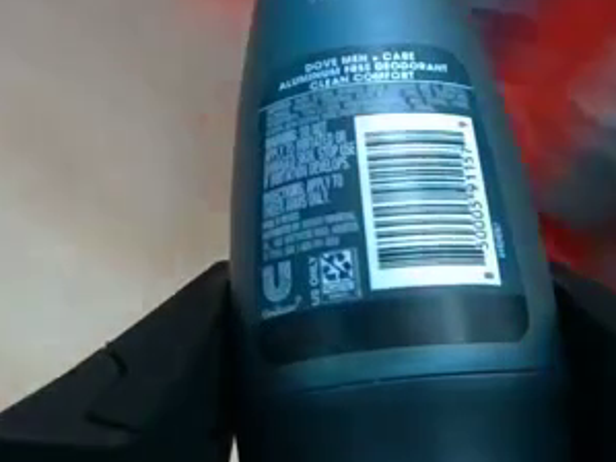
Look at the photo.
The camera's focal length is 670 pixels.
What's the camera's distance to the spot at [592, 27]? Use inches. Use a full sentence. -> Seen from the camera, the spot at [592, 27] lies at a depth of 6.8 inches.
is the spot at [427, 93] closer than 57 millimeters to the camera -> No.
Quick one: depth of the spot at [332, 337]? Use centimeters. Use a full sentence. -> Seen from the camera, the spot at [332, 337] lies at a depth of 7.7 centimeters.
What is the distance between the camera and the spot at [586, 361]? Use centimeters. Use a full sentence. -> The range from the camera to the spot at [586, 361] is 8.3 centimeters.
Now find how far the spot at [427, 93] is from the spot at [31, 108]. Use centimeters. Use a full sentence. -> The segment joining the spot at [31, 108] and the spot at [427, 93] has a length of 16.4 centimeters.
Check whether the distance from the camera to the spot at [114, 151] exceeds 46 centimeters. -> No.
